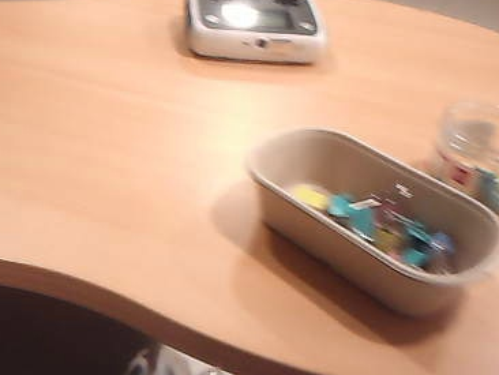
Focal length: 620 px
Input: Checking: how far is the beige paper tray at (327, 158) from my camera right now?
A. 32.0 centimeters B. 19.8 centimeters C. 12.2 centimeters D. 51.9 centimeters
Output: D
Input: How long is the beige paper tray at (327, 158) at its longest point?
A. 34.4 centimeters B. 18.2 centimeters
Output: B
